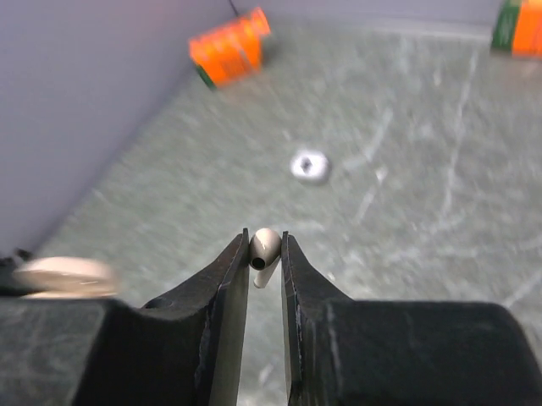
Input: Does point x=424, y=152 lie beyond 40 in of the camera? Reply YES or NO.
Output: NO
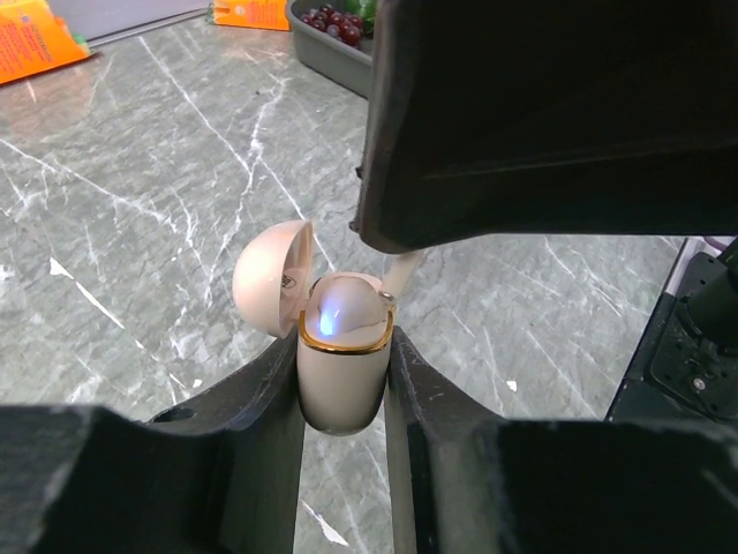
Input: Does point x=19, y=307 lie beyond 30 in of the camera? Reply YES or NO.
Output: NO
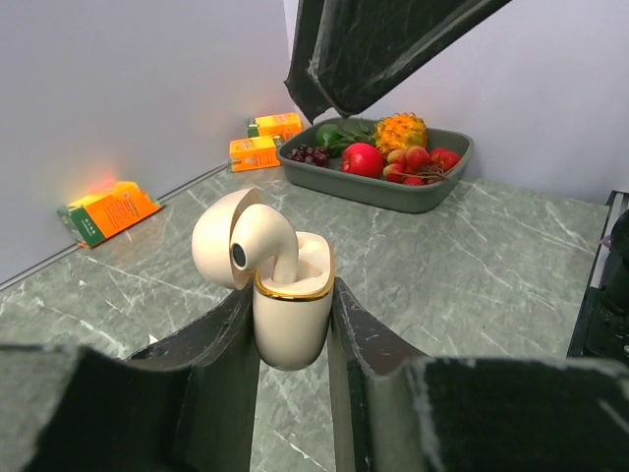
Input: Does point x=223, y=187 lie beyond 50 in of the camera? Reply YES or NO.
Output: NO
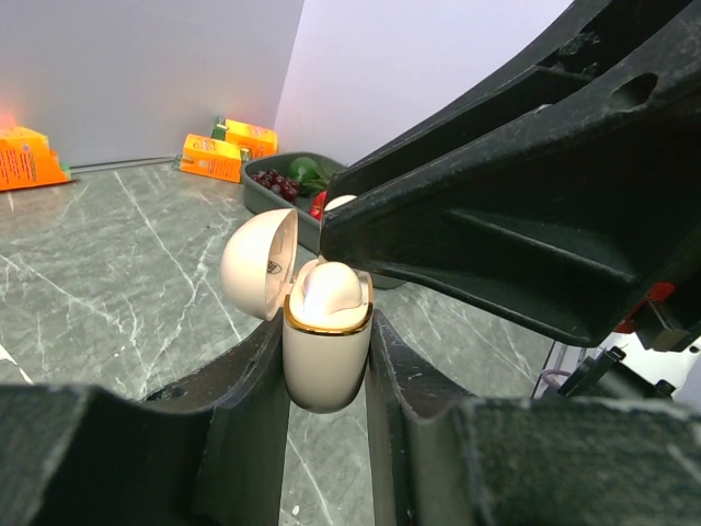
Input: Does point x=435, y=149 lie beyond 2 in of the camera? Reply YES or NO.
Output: YES
